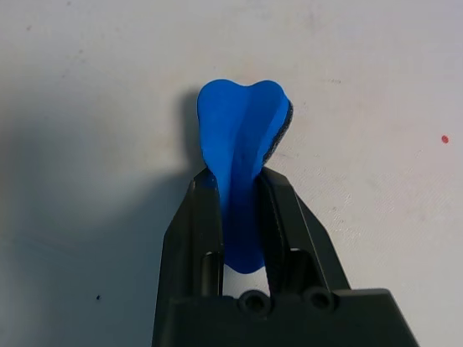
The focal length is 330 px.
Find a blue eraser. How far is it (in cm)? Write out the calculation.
Position in the image: (241, 137)
Opposite edges: (245, 85), (245, 273)
Span in the image = 273 - 85 = 188 px
Actual span ~ 7.5 cm
Distance = focal length * actual span / span in the image = 330 * 7.5 / 188 = 13.2 cm
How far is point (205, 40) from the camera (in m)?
0.166
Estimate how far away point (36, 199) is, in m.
0.150
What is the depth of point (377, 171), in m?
0.160
